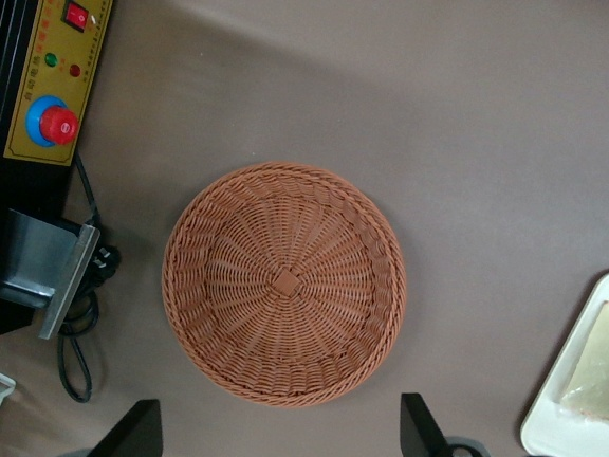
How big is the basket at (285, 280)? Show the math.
Physical span ≈ 29.1 cm
Edges: (284, 163), (284, 405)
Span in the image = 405 - 163 = 242 px
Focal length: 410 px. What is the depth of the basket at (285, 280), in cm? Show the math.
Distance from the camera = focal length · physical span / span in the image = 410 · 29.1 / 242 = 49.3 cm
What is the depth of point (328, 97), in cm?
50.5
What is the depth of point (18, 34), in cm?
39.7
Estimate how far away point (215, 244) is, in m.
0.527
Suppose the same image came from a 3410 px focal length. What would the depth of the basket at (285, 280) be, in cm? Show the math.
Distance from the camera = focal length · physical span / span in the image = 3410 · 29.1 / 242 = 410.0 cm
